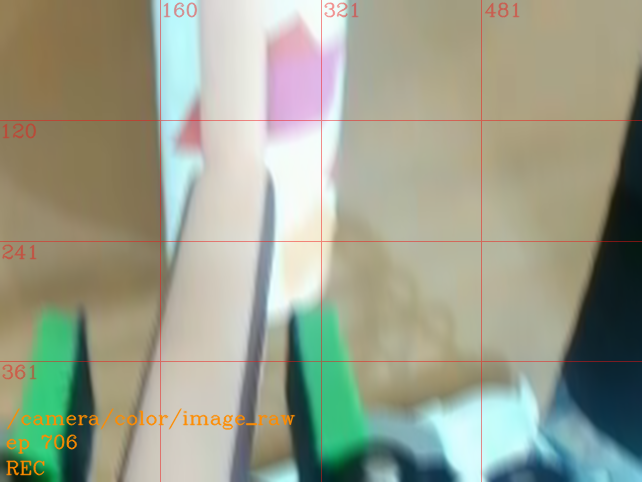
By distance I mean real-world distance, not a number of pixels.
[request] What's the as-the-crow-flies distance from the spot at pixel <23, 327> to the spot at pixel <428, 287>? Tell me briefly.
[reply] About 0.150 m, straight-line.
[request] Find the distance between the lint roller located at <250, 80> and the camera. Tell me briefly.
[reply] 0.159 m.
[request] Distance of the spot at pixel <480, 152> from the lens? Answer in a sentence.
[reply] It's about 0.303 m away.
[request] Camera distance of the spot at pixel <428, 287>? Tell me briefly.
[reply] Depth: 0.330 m.
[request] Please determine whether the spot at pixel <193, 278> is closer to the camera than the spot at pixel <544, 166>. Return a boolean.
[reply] true
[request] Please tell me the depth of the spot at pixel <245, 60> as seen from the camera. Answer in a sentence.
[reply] It's roughly 0.157 m from the lens.
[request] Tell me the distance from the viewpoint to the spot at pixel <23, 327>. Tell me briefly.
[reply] Looks like 0.244 m.
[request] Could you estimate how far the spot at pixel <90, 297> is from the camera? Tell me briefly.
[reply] Approximately 0.250 m.
